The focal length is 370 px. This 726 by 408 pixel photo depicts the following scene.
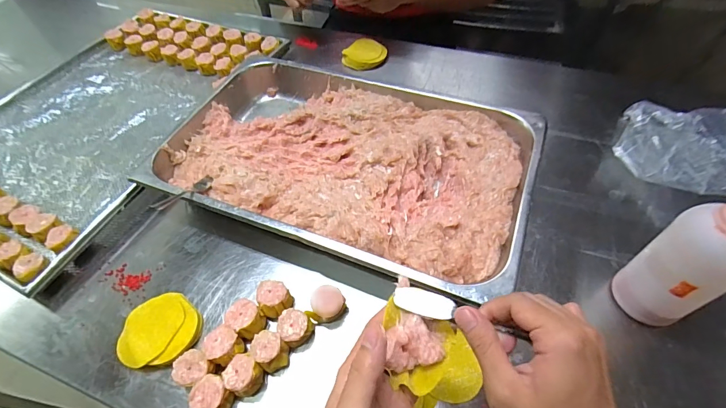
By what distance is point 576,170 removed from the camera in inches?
22.31

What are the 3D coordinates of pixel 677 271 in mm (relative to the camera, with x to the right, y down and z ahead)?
(306, 66, 358)

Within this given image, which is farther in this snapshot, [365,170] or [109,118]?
[109,118]

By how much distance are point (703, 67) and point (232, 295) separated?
1.453 meters

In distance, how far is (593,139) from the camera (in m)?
0.606

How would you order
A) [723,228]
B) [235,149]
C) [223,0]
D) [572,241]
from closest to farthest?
[723,228]
[572,241]
[235,149]
[223,0]

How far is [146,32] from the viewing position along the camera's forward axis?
828 millimetres

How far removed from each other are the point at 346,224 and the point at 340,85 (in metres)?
0.293

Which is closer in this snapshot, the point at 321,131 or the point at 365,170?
the point at 365,170

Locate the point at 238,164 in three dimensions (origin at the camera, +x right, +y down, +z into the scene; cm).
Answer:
(-18.2, -5.9, 53.9)

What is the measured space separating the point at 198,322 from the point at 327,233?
0.617 ft

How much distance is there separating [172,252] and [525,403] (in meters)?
0.467

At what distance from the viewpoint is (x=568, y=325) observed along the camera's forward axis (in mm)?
247

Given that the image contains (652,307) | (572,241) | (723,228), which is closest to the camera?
(723,228)

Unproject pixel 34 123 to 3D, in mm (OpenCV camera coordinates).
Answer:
(-619, -151, 692)

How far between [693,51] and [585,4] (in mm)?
358

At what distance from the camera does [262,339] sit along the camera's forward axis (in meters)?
0.405

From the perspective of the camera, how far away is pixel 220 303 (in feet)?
1.533

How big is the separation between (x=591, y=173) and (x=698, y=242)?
254 mm

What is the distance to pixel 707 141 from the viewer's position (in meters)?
0.504

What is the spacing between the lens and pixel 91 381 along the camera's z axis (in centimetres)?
41.9

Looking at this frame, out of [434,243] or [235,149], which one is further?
[235,149]

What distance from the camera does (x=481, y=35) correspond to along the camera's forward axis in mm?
1990
